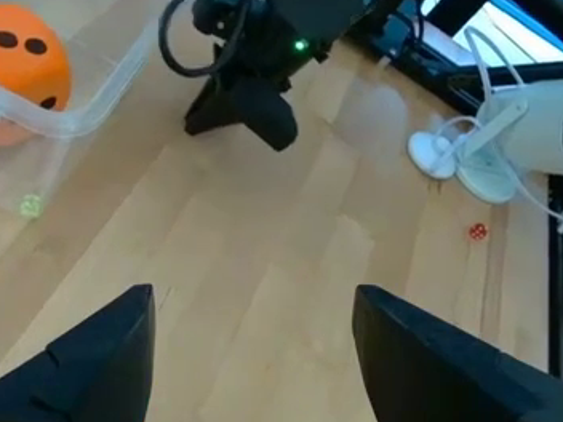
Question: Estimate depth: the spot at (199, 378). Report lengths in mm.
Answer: 404 mm.

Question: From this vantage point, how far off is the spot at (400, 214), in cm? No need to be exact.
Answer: 65 cm.

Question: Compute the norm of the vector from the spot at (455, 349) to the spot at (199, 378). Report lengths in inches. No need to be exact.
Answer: 14 in.

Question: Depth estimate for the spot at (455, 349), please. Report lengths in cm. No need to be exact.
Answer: 8 cm.

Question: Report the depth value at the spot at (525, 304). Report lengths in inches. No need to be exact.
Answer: 27 in.

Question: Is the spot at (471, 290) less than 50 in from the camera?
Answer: Yes.

